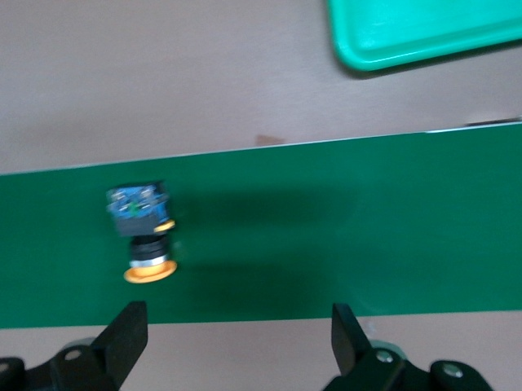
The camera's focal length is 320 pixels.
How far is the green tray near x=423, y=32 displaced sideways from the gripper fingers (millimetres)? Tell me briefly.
Looks like 158 mm to the right.
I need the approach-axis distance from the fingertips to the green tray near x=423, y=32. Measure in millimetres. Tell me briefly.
That'd be 141 mm.
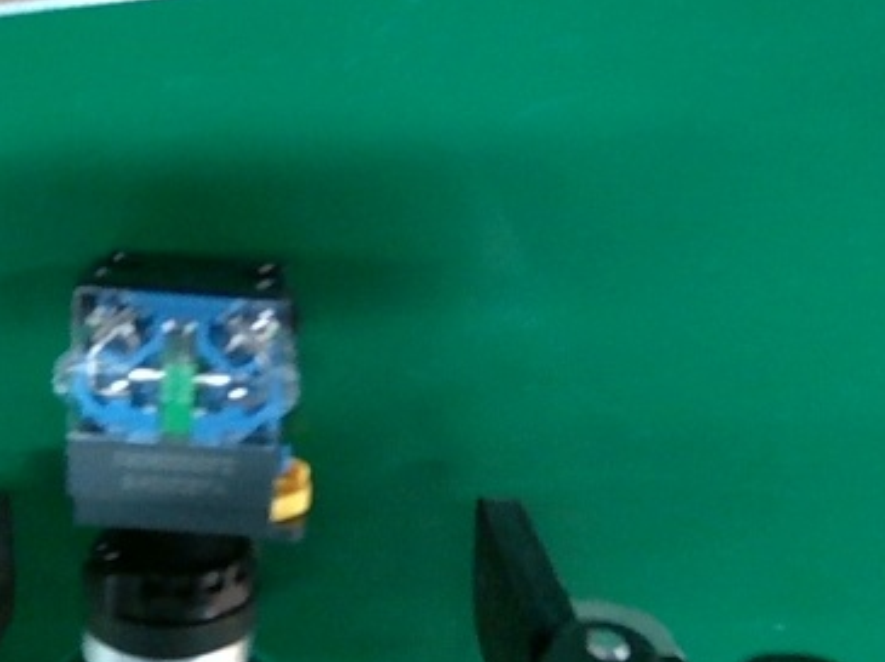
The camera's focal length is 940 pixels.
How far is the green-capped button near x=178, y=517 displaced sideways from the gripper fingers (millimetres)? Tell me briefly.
Looks like 10 mm to the left.
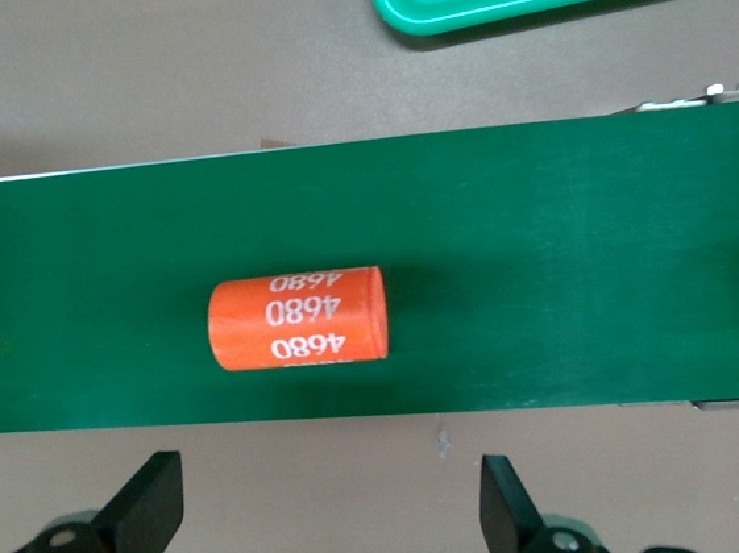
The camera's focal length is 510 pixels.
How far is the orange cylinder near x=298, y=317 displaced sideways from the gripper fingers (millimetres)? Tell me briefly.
Looks like 21 mm to the left.
